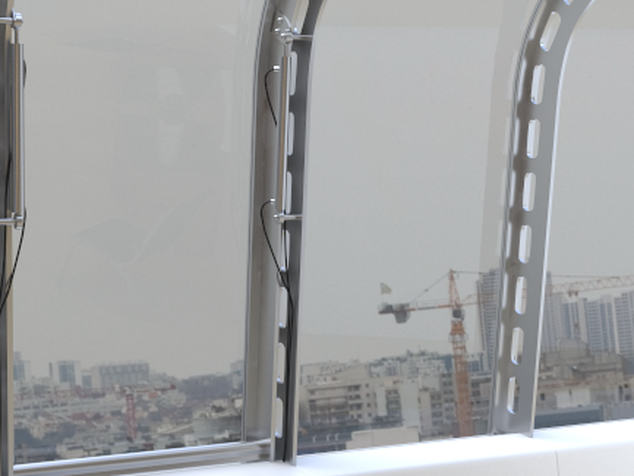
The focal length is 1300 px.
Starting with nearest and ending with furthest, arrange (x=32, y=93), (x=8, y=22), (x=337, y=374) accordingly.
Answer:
1. (x=8, y=22)
2. (x=32, y=93)
3. (x=337, y=374)

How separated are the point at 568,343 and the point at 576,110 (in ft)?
4.55

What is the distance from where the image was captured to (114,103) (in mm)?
6316

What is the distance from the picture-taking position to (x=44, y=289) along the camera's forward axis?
627 centimetres

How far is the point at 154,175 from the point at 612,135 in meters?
2.88

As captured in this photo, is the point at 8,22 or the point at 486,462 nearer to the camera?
the point at 8,22

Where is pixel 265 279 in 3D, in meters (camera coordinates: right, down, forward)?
(-0.26, 0.21, 6.70)

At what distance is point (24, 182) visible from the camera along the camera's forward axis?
5.86 m

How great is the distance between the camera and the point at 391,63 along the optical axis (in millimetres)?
6984

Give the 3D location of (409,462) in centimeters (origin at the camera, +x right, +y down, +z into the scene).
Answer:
(49, 119, 684)

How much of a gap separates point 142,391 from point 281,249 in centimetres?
101

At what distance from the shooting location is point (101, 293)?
6.40m

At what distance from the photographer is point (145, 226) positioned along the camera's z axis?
6464mm

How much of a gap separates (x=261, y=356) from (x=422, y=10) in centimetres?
199

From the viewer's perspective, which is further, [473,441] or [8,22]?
[473,441]

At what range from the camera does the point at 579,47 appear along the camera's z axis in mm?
7498

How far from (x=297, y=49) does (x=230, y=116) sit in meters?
0.48

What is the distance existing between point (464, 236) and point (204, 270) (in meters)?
1.59

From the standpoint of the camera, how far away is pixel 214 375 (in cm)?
675

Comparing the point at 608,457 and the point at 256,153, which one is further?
the point at 608,457

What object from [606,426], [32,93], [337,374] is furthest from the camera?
[606,426]

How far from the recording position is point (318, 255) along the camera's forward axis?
6940 millimetres

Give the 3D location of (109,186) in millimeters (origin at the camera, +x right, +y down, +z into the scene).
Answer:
(-1009, -245, 6354)
